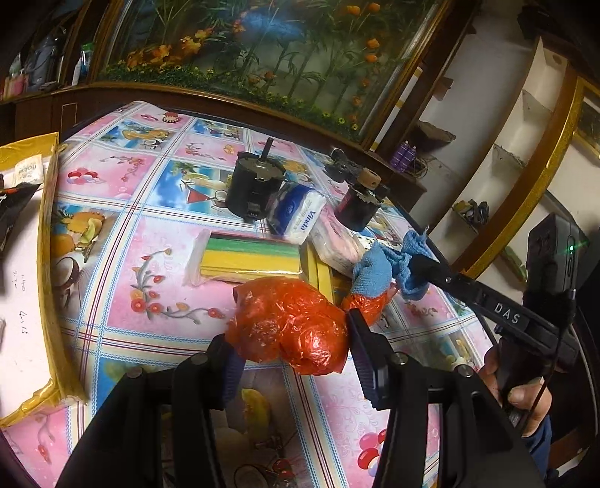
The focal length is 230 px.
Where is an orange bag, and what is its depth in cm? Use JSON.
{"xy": [289, 327], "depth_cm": 9.4}
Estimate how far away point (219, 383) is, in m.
0.069
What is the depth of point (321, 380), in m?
0.157
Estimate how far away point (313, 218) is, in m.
0.216
